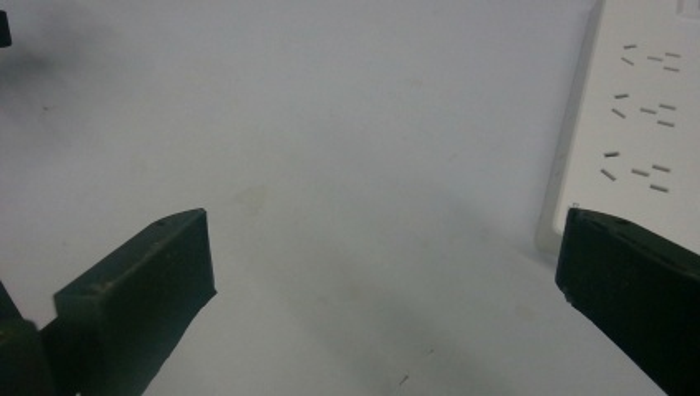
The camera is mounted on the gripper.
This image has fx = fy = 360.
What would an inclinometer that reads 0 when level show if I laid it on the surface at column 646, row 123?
0°.
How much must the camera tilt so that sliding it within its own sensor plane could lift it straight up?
61°.
